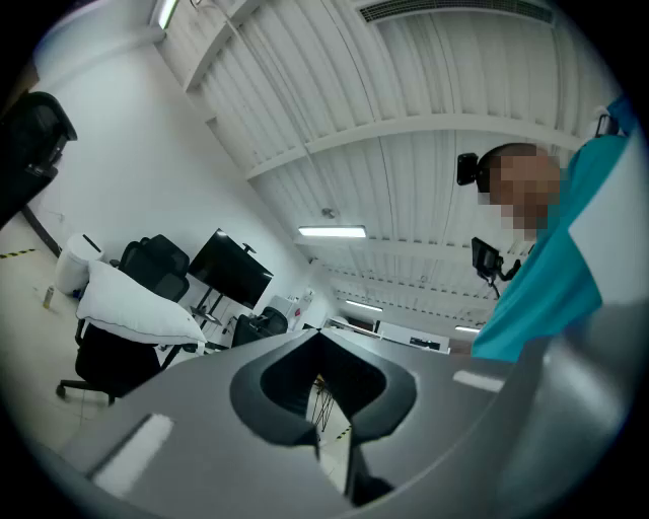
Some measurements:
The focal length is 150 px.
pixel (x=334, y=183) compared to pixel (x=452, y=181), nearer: Pixel (x=452, y=181)
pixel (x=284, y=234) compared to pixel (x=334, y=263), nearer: Pixel (x=284, y=234)
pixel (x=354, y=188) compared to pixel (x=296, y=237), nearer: Pixel (x=354, y=188)
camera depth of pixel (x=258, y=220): 2.69 meters
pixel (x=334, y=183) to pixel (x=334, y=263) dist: 2.24 meters
